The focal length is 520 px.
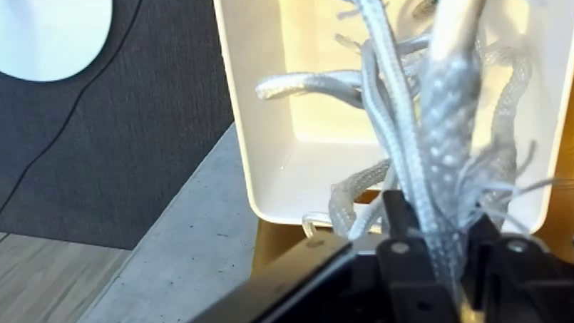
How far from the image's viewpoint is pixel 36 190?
183.5 cm

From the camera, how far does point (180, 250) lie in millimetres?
863

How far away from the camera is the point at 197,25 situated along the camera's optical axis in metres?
1.421

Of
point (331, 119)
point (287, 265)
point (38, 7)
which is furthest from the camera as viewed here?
point (38, 7)

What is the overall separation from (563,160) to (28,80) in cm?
152.1

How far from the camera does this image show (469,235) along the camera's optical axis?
0.455 feet

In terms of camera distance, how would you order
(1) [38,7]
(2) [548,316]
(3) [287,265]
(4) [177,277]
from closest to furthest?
1. (2) [548,316]
2. (3) [287,265]
3. (4) [177,277]
4. (1) [38,7]

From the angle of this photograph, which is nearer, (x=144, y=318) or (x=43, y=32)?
(x=144, y=318)

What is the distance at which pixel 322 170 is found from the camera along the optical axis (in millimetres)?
633

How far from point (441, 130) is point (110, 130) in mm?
1607

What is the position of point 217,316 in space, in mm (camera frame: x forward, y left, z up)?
(102, 13, -30)

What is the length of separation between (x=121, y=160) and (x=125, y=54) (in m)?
0.350

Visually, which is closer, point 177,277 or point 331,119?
point 331,119

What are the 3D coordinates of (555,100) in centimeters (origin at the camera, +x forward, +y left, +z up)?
(40.7, -21.9, 5.0)

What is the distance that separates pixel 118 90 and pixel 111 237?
1.808ft

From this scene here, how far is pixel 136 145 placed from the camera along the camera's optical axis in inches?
64.89

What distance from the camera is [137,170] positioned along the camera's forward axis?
169.1 centimetres

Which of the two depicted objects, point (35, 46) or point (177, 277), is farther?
point (35, 46)

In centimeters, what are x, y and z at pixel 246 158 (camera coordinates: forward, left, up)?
(52.9, 3.9, 0.3)

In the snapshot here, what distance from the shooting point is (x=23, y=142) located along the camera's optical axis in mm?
1755

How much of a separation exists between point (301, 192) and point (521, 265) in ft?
1.608

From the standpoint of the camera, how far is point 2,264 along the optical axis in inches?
71.29

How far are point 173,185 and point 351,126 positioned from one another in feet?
3.710
